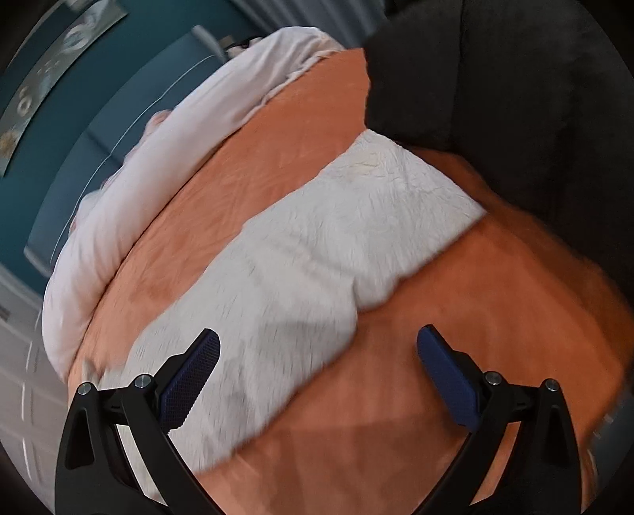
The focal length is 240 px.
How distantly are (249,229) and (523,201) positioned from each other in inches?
8.02

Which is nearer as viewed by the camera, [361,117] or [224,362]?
[224,362]

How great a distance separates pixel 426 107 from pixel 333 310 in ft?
0.470

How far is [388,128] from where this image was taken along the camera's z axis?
166 millimetres

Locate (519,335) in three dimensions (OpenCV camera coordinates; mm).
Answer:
(102, 39, 86)

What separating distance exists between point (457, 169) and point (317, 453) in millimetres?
214

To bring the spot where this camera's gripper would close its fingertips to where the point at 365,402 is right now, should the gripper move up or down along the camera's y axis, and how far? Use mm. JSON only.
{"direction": "down", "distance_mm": 39}

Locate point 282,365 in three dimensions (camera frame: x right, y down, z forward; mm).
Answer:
(-20, 63, 131)

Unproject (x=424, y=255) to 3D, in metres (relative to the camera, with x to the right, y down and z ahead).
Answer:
(0.059, -0.001, 0.125)

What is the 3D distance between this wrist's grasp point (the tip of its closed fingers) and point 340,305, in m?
0.016

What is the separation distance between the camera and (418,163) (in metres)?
0.147

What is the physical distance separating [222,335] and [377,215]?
0.136 meters

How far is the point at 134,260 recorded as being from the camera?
454 millimetres

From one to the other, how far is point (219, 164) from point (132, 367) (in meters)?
0.399

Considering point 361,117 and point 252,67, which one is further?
point 252,67

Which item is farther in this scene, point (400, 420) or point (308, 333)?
point (308, 333)

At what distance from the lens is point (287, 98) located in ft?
1.589

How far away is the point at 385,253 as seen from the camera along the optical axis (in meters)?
0.133

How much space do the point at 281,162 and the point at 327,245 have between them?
7.65 inches

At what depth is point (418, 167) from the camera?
14.6 centimetres

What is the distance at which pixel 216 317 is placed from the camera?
17.3 centimetres

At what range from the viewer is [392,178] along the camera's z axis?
0.150 m

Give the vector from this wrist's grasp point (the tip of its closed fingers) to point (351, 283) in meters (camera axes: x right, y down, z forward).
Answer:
(0.018, -0.022, 0.005)

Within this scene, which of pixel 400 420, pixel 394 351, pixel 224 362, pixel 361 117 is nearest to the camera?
pixel 400 420

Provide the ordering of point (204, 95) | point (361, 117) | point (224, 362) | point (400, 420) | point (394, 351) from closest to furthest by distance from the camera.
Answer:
point (400, 420)
point (394, 351)
point (224, 362)
point (361, 117)
point (204, 95)

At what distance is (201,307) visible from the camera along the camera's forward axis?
19.0cm

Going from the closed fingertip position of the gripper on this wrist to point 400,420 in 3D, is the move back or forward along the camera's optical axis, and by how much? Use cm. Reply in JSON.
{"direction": "back", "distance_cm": 3.3}
